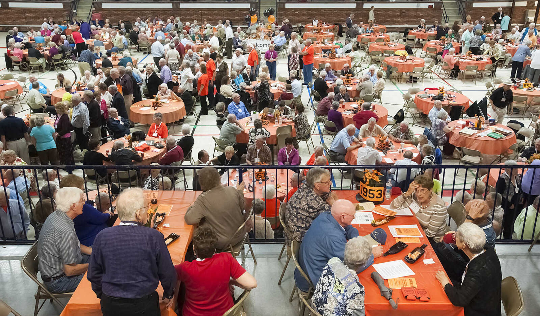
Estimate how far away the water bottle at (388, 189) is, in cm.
508.2
